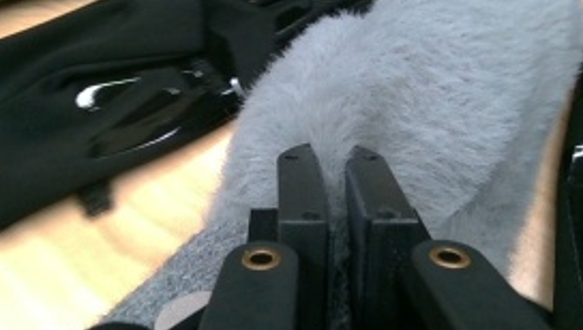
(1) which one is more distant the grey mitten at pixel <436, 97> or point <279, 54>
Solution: Point <279, 54> is the more distant one.
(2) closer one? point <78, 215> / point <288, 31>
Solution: I'd say point <78, 215>.
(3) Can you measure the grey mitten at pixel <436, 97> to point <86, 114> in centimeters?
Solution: Looks like 14.2 cm.
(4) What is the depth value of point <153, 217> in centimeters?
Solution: I'd say 17.6 cm.
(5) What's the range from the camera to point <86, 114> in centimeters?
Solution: It's about 19.2 cm away.
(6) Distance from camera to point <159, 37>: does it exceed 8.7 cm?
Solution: Yes
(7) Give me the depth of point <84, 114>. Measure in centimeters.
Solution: I'd estimate 19.2 cm.
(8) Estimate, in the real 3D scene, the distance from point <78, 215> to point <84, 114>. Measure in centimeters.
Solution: Looks like 4.3 cm.
